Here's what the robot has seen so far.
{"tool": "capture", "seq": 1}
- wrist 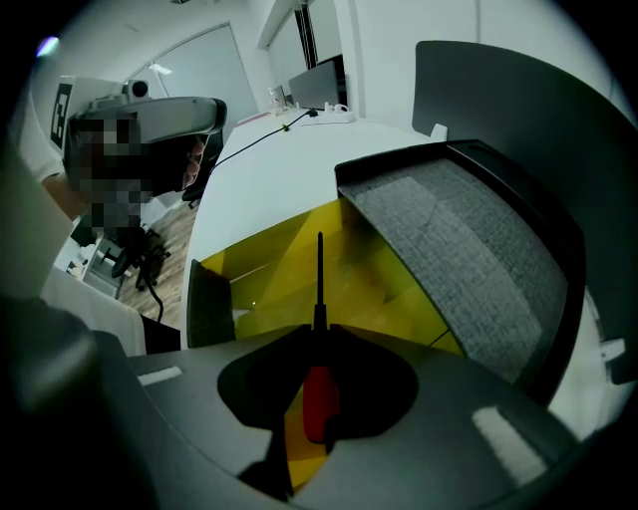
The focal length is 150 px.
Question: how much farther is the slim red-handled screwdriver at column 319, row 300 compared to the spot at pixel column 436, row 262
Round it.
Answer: Approximately 4 cm.

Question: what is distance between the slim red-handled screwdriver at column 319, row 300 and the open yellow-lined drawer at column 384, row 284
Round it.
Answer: Approximately 6 cm.

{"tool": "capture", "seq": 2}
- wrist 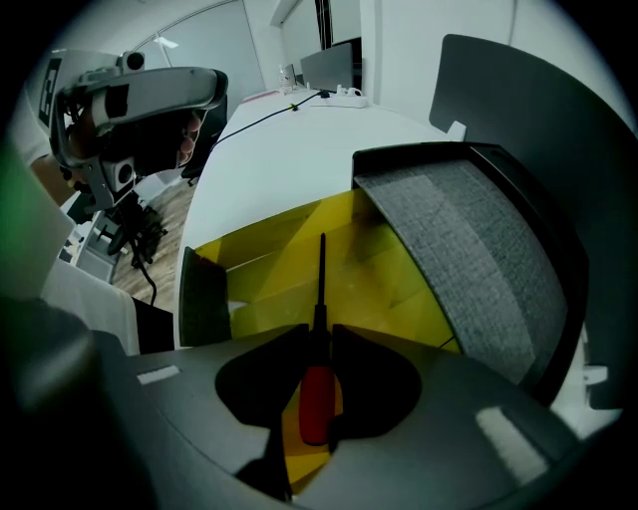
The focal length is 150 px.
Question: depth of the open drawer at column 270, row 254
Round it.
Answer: Approximately 15 cm.

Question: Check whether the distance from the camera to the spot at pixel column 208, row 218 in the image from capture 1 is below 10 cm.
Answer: No.

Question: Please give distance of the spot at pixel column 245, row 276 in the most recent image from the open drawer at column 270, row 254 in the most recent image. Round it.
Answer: Approximately 3 cm.

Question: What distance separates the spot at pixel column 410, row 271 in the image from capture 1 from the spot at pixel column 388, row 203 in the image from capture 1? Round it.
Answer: Approximately 5 cm.

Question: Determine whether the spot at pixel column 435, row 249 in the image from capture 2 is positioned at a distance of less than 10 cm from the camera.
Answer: Yes.

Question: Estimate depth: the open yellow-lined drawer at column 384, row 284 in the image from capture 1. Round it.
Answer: Approximately 13 cm.

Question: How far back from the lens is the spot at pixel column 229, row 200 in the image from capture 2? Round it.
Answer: Approximately 21 cm.

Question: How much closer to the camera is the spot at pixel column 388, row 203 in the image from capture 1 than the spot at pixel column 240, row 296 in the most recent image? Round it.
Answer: 3 cm.

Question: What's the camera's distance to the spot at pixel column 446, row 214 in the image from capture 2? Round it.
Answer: Approximately 8 cm.

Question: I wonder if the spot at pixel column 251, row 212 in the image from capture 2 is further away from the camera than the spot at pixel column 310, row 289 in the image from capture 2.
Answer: Yes.

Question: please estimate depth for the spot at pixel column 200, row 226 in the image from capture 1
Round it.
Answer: Approximately 24 cm.

